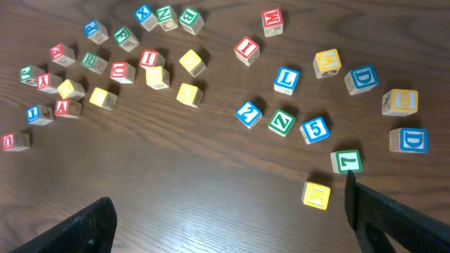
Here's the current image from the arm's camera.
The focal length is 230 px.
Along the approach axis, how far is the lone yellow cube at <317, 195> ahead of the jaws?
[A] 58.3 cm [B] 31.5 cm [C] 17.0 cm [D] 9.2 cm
[C]
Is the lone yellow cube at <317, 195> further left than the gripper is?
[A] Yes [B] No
[B]
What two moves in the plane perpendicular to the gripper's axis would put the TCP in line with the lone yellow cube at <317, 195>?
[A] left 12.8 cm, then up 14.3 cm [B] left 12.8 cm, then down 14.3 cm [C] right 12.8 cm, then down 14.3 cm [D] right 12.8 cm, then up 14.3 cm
[C]
